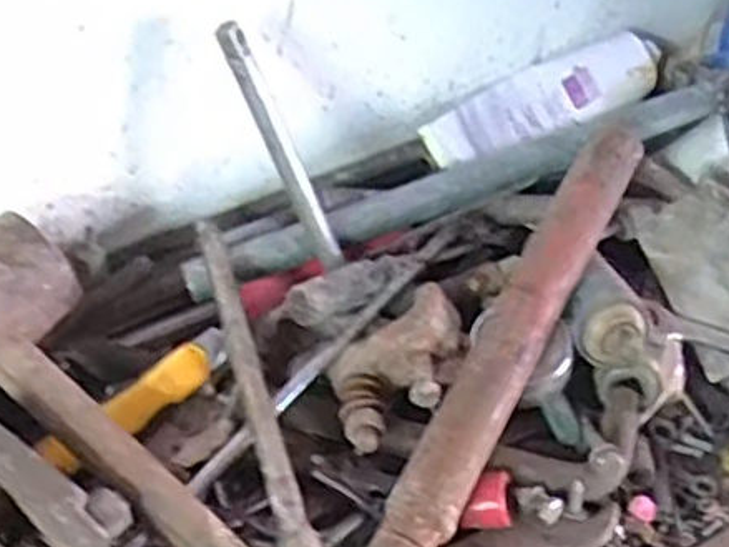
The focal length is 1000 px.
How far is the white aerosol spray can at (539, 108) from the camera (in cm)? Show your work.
Endpoints: (422, 142), (662, 53)
Physical span ≈ 19.4 cm
Span in the image = sqrt((662 - 422)^2 + (142 - 53)^2) = 256 px
Depth = focal length * physical span / span in the image = 1000 * 19.4 / 256 = 75.8 cm
